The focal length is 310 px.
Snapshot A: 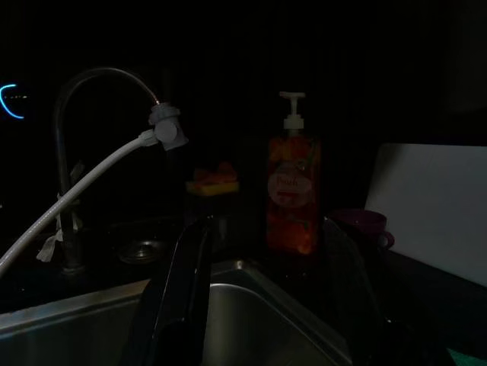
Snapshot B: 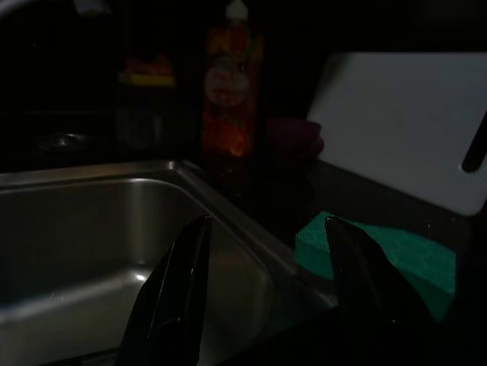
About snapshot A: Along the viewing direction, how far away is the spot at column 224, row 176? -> roughly 55 centimeters
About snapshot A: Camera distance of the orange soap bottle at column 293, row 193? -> roughly 52 centimeters
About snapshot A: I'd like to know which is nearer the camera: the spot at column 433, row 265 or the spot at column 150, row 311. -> the spot at column 150, row 311
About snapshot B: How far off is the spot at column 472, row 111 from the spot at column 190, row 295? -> roughly 47 centimeters
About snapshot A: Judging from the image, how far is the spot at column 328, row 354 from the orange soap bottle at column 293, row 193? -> roughly 24 centimeters
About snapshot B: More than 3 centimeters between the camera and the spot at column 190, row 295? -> yes
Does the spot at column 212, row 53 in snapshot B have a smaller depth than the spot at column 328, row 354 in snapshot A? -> no
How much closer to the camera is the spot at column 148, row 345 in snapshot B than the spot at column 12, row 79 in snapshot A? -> 39 centimeters
